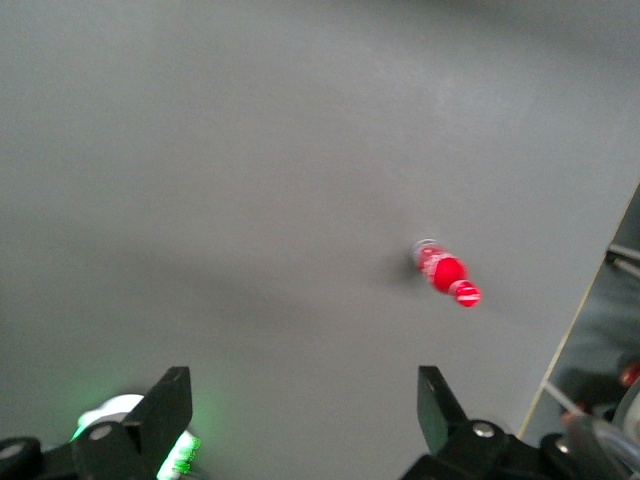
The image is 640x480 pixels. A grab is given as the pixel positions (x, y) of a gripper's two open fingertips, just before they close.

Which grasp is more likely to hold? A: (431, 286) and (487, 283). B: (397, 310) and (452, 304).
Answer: A

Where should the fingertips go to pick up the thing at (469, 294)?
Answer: [[443, 301], [471, 271]]

